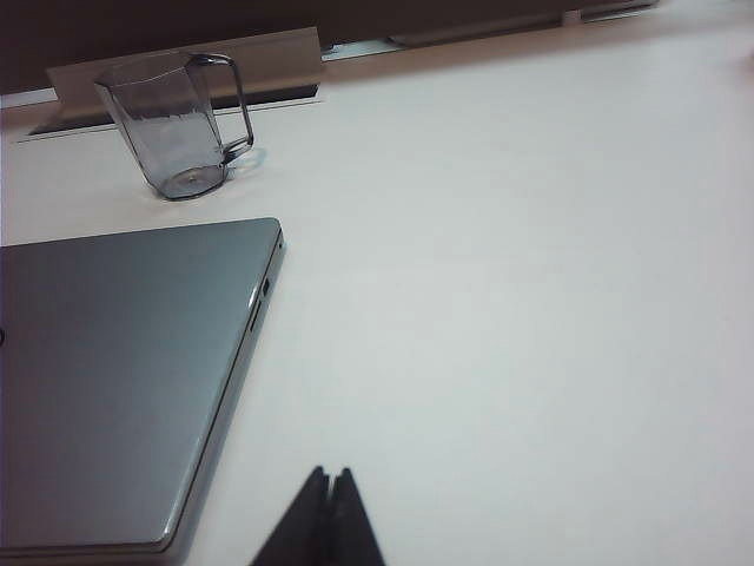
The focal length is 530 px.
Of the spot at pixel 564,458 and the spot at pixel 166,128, the spot at pixel 564,458 is lower.
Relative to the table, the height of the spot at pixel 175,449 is 2 cm.
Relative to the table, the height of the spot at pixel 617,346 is 0 cm.
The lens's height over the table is 20 cm.
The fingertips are 12 cm off the table.
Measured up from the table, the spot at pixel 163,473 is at 2 cm.
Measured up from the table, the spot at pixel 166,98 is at 8 cm.
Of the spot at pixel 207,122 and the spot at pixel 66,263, the spot at pixel 66,263 is lower.
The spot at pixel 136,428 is 2 cm above the table.
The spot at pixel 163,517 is 2 cm above the table.
